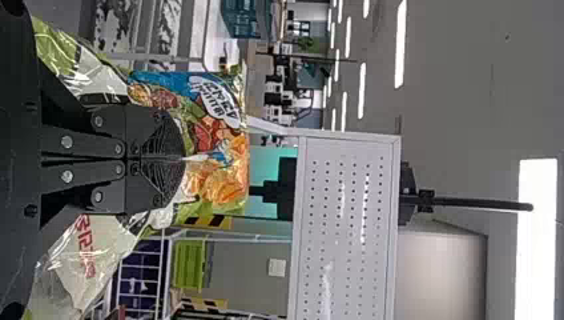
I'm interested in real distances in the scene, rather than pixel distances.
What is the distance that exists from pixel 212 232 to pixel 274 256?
1.660 ft

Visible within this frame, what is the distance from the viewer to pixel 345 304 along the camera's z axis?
1.750ft

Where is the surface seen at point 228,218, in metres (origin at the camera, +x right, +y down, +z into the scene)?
(-0.420, 0.459, 2.241)

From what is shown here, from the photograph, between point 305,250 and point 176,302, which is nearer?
point 305,250

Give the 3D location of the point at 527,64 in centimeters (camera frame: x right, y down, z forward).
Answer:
(160.6, -61.6, 186.8)

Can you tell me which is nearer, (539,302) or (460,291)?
(539,302)

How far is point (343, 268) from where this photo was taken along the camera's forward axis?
53.7 cm

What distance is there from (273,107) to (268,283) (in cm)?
691.5

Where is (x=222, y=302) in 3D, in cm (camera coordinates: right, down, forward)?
(-45.0, 108.5, 217.6)

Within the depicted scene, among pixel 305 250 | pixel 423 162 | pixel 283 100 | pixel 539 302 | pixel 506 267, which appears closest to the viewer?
pixel 305 250

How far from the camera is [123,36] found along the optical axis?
1.965 meters

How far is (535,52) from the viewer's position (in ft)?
5.951

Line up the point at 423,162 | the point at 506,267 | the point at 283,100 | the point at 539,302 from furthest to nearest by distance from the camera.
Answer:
the point at 283,100 → the point at 423,162 → the point at 506,267 → the point at 539,302

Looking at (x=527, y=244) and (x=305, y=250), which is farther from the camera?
(x=527, y=244)

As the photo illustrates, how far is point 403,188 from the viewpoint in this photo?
1.474 m

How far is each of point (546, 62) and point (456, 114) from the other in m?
0.874

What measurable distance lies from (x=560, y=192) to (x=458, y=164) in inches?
38.76

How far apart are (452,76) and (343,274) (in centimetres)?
281.7

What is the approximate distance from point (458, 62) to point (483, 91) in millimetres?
510

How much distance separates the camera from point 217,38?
163.5cm

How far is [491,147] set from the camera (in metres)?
2.121

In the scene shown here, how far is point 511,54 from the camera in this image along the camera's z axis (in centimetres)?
201.7

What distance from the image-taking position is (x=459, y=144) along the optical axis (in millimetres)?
2502
